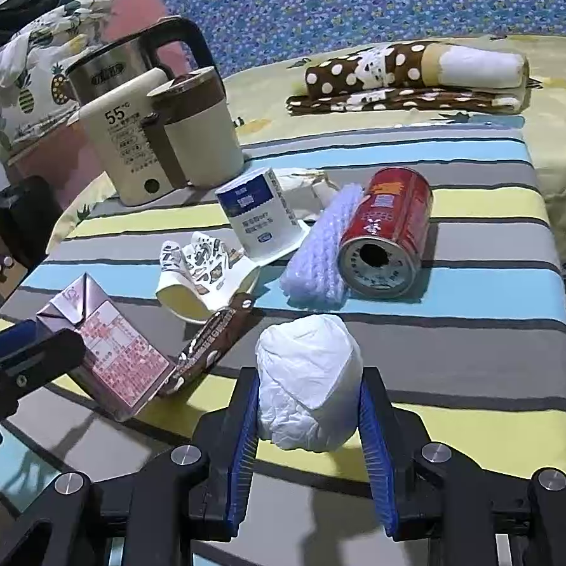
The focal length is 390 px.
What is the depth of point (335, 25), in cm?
120.9
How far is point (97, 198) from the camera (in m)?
0.779
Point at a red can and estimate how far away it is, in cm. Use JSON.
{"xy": [385, 236], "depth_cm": 21.3}
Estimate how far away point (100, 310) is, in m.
0.171
